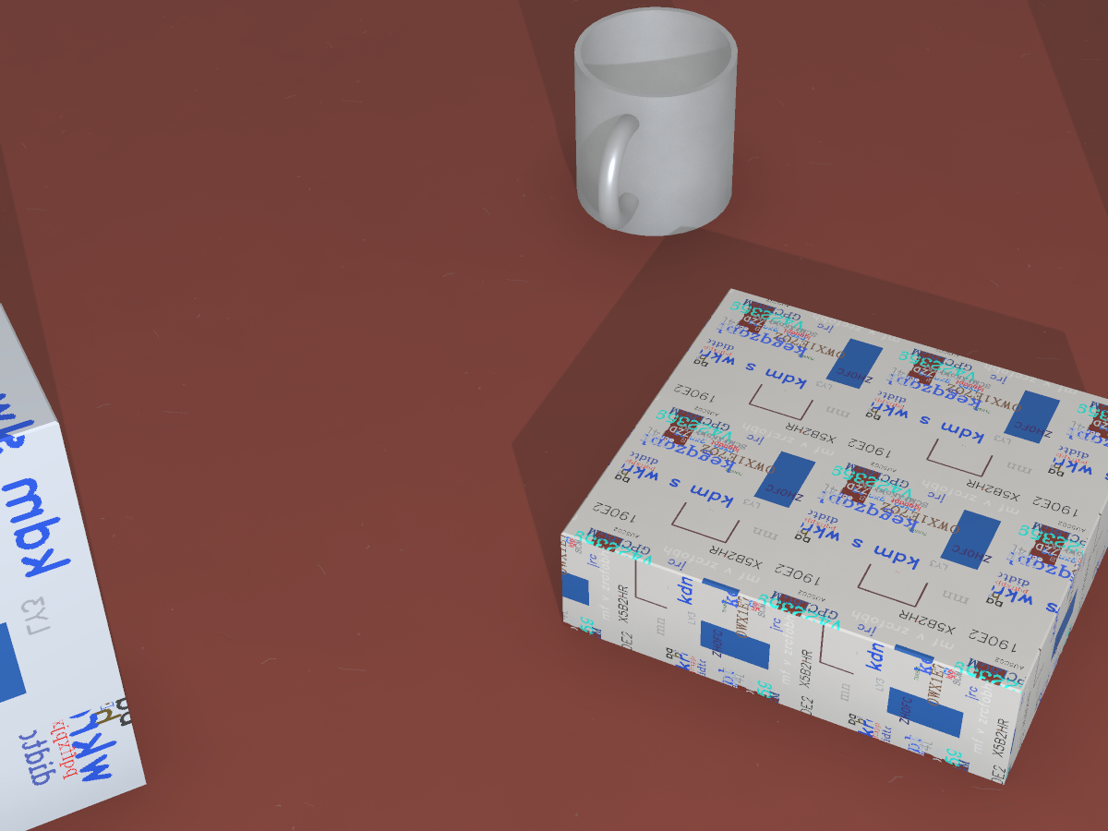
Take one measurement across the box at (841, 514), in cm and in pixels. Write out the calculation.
Real span ≈ 19.5 cm
Edge pixels: (628, 437), (1082, 601)
Span in pixels = √((1082 - 628)² + (601 - 437)²) = 483 px
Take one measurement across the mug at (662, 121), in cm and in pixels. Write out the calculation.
Real span ≈ 7.8 cm
Edge pixels: (575, 121), (734, 121)
Span in pixels = 734 - 575 = 159 px
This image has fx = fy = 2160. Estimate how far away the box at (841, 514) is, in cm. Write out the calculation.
Distance from the camera = focal length × real span / span in pixels = 2160 × 19.5 / 483 = 87.2 cm
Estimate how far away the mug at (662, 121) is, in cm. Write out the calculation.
Distance from the camera = focal length × real span / span in pixels = 2160 × 7.8 / 159 = 106.0 cm
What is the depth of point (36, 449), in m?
0.714
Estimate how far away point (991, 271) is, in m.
1.063
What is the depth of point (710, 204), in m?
1.089
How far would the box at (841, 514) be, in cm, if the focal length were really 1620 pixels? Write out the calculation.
Distance from the camera = focal length × real span / span in pixels = 1620 × 19.5 / 483 = 65.4 cm
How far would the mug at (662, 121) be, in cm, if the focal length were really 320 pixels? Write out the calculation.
Distance from the camera = focal length × real span / span in pixels = 320 × 7.8 / 159 = 15.7 cm
